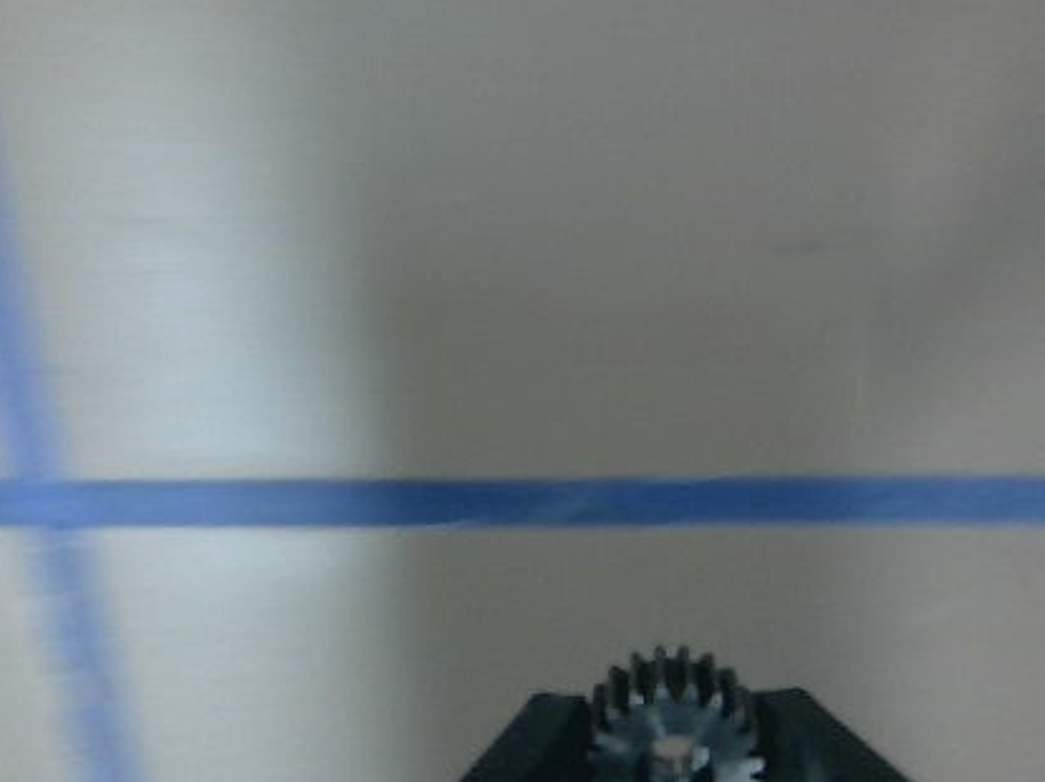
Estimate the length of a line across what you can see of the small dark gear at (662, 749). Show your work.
Actual size ≈ 1.9 cm
Edge pixels: (591, 749), (753, 749)
Apparent size = 753 - 591 = 162 px
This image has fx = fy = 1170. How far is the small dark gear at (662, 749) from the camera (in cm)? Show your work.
Distance = focal length * actual size / apparent size = 1170 * 1.9 / 162 = 13.7 cm
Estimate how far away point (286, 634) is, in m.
0.24
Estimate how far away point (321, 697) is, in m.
0.24
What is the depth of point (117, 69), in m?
0.21
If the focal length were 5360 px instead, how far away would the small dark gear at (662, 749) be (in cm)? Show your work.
Distance = focal length * actual size / apparent size = 5360 * 1.9 / 162 = 62.9 cm
